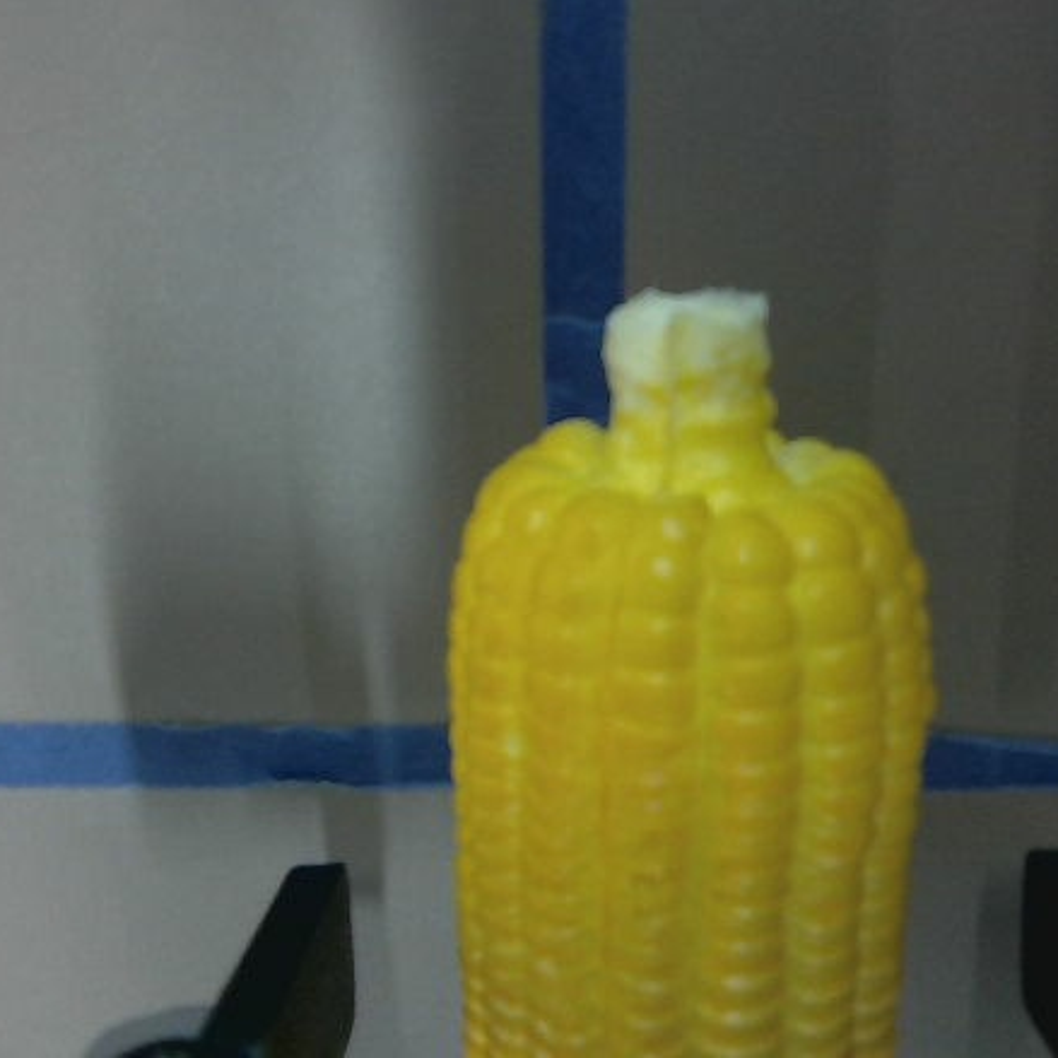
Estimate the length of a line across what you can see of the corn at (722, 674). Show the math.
True size ≈ 4.8 cm
Edges: (451, 674), (929, 674)
Apparent size = 929 - 451 = 478 px
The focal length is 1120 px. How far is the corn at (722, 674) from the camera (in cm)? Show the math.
Depth = focal length × true size / apparent size = 1120 × 4.8 / 478 = 11.2 cm
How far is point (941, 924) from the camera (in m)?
0.163
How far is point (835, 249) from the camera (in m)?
0.137
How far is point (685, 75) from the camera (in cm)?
13.1
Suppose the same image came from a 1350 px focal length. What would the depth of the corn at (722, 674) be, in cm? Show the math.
Depth = focal length × true size / apparent size = 1350 × 4.8 / 478 = 13.6 cm
